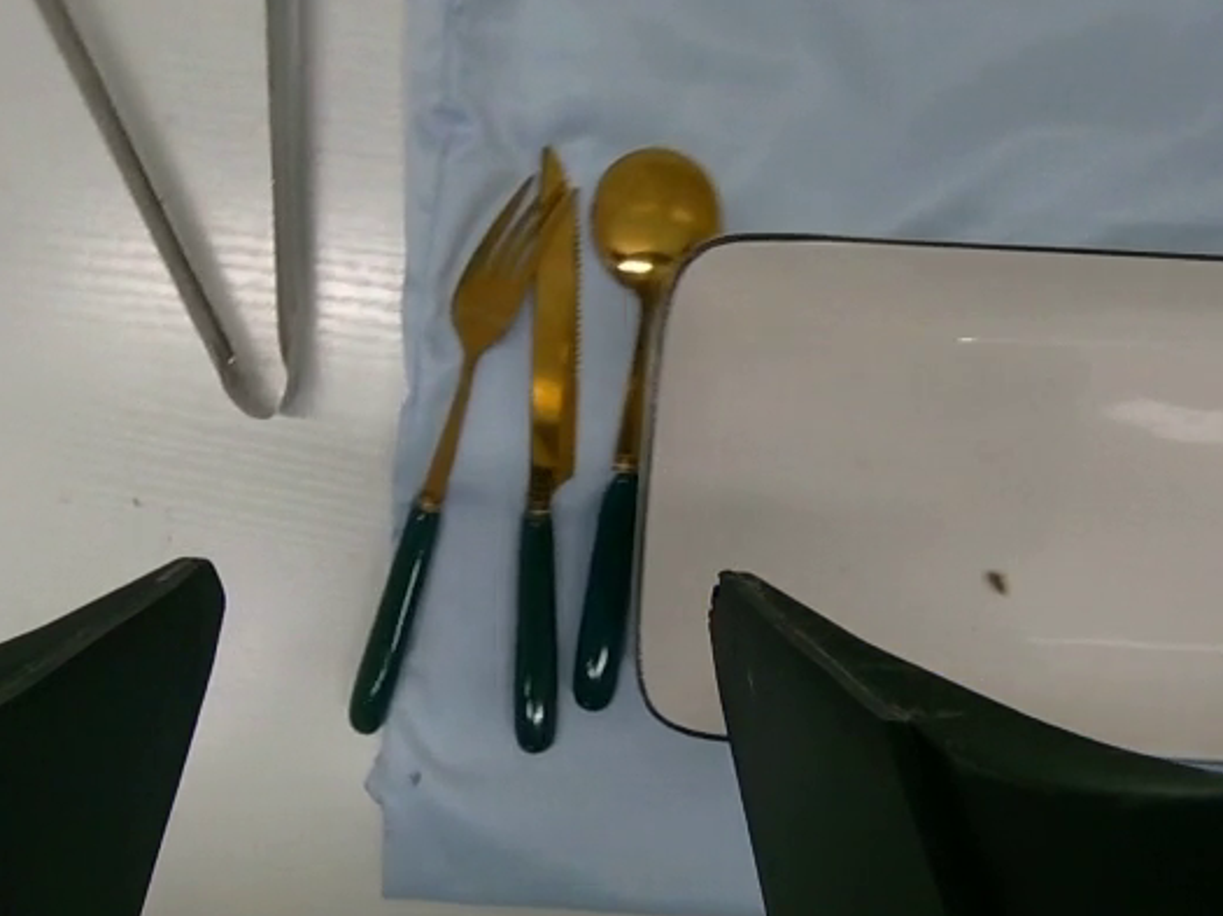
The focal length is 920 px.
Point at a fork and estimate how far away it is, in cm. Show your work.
Pixel: (504, 264)
Opposite edges: (349, 705), (535, 180)
Size in pixels = √((535 − 349)² + (705 − 180)²) = 557 px
True size ≈ 18.2 cm
Depth = focal length × true size / size in pixels = 920 × 18.2 / 557 = 30.1 cm
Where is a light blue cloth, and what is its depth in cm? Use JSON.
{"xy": [893, 78], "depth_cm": 27.8}
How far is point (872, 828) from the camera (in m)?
0.086
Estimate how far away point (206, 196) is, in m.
0.291
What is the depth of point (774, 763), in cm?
11.6
